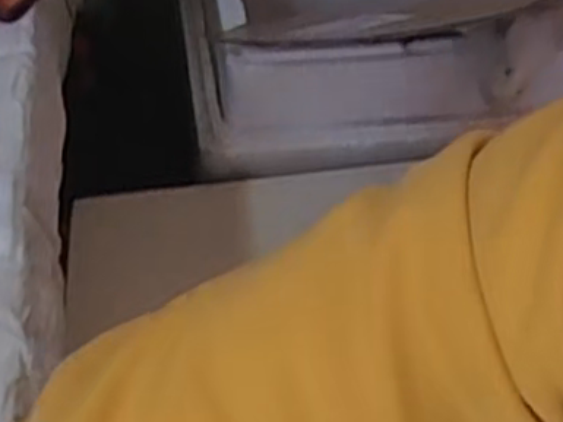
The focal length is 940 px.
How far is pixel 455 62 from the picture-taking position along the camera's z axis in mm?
877

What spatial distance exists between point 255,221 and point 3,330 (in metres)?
0.442

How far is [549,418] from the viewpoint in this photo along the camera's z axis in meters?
0.300

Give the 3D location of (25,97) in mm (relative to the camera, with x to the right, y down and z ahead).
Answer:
(-156, -71, 600)

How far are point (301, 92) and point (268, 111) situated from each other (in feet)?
0.118

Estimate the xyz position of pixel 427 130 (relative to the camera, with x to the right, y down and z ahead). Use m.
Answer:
(0.143, -0.079, 0.905)

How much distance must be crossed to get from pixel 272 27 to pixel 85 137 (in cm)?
19.7

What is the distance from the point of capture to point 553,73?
908 mm

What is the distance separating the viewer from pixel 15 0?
649 millimetres

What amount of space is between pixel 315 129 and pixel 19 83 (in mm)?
343

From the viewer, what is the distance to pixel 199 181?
2.906 ft

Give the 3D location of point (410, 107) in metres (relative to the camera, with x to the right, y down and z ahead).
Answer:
(0.124, -0.100, 0.894)

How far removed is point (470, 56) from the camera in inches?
34.17

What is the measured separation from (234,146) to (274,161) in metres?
0.039

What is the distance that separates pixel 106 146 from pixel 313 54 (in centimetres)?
19.8

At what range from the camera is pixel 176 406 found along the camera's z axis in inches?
13.03

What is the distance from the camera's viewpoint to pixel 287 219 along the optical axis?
2.999ft

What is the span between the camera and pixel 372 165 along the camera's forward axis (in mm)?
901
